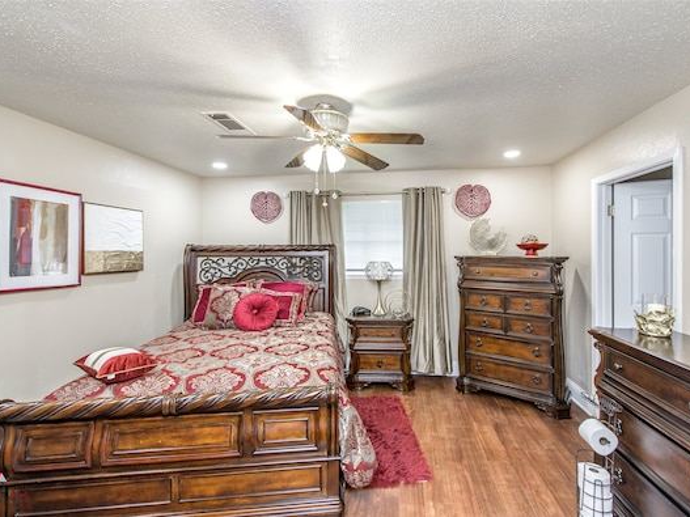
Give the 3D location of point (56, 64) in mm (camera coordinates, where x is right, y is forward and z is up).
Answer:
(-1429, 1882, 969)

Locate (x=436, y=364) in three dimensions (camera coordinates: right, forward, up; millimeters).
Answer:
(1065, 3994, -1217)

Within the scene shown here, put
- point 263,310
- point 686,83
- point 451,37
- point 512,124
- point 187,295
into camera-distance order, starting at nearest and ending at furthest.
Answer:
point 451,37 < point 686,83 < point 512,124 < point 263,310 < point 187,295

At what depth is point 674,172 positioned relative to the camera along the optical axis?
1.95 m

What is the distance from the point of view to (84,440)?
6.01ft

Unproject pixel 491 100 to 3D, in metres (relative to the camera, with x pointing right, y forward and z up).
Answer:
(0.92, 2.15, 0.99)

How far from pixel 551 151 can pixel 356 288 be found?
256cm

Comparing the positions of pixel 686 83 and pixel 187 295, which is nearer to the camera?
pixel 686 83

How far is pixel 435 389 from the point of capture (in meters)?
3.74

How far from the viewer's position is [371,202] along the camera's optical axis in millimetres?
4350

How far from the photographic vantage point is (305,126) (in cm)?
201

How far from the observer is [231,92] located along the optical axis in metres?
2.12

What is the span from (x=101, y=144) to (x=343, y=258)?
99.1 inches

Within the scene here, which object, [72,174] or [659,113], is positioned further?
[72,174]

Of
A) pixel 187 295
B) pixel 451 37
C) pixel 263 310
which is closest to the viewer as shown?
pixel 451 37

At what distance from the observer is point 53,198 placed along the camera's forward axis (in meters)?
2.71

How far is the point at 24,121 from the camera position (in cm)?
255

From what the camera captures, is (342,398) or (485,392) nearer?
(342,398)

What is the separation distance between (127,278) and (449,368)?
3462 millimetres

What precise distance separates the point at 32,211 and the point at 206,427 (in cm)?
196

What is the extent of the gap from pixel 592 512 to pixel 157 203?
428 cm

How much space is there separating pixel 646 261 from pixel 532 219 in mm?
1320

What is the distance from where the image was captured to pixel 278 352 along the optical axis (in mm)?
2455
